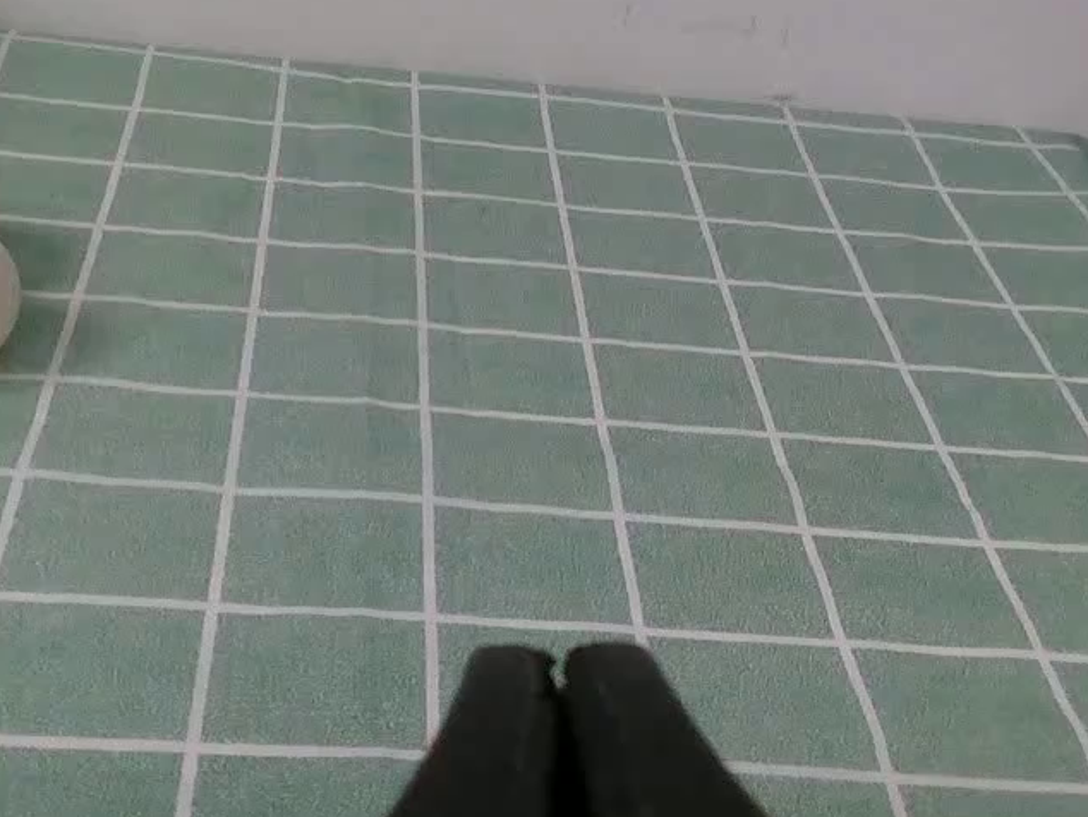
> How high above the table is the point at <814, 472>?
It's 0.0 cm up.
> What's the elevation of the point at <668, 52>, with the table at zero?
It's 1.8 cm up.
